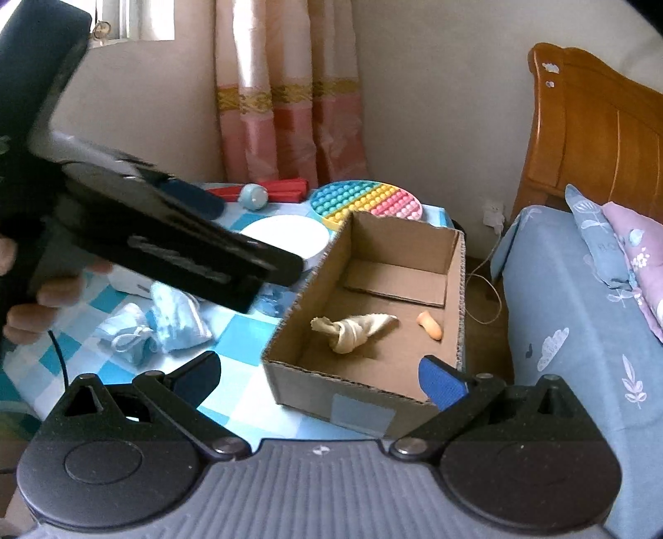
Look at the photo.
1. Tell me which of the knotted cream cloth at (352,329) and the open brown cardboard box at (375,404) sits nearer to the lens.
open brown cardboard box
2. Tell me which of the spot at pixel (358,60) and the crumpled blue face masks at (165,324) sits nearer to the lens.
crumpled blue face masks at (165,324)
3. Tell me which of the spot at pixel (257,43) and the spot at pixel (436,270) sits nearer to the lens.
spot at pixel (436,270)
